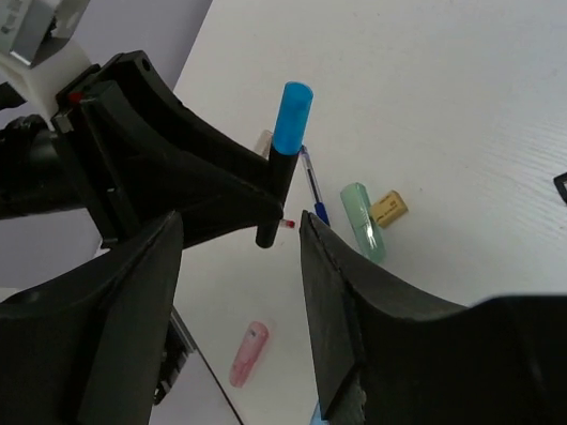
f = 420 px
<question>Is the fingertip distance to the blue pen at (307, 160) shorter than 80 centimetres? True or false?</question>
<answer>True</answer>
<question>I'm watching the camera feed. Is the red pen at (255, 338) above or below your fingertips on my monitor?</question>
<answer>Below</answer>
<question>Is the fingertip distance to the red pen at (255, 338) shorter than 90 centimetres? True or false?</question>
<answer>True</answer>
